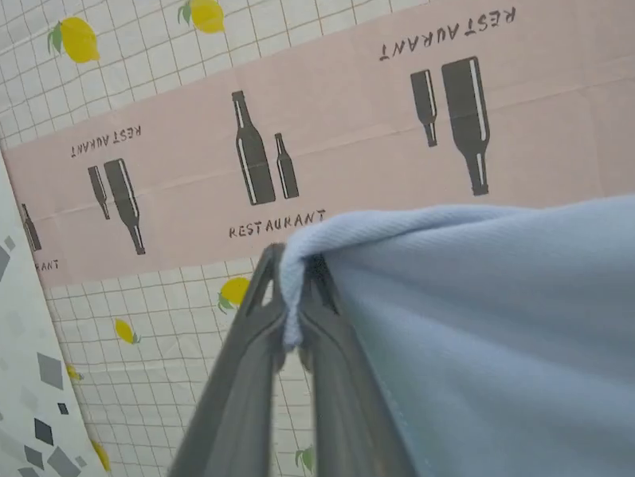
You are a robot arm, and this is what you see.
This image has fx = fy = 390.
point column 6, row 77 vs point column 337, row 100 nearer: Point column 337, row 100
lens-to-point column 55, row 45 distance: 66 centimetres
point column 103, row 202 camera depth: 71 centimetres
